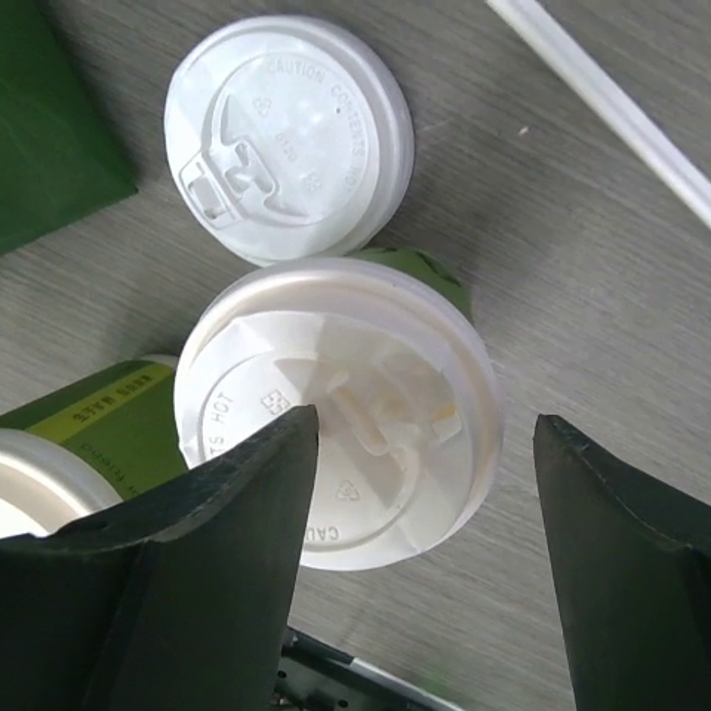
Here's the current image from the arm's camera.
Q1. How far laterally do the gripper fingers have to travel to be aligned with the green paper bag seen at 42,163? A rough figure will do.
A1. Left 13 cm.

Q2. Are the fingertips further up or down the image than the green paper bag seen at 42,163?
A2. Down.

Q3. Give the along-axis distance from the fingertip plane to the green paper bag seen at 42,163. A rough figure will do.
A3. Approximately 9 cm.

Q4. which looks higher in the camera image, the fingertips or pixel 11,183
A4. Pixel 11,183.

